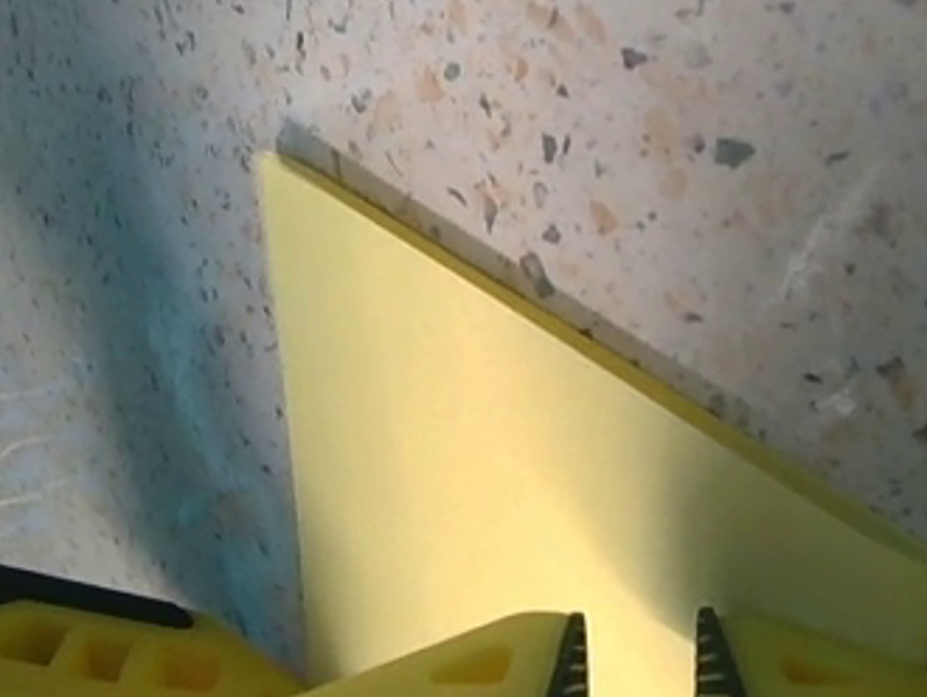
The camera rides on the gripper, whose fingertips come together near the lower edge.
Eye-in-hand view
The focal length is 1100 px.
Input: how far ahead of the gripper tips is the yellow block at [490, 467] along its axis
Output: 26 mm
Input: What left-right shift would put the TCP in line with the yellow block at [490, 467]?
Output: 16 mm to the left
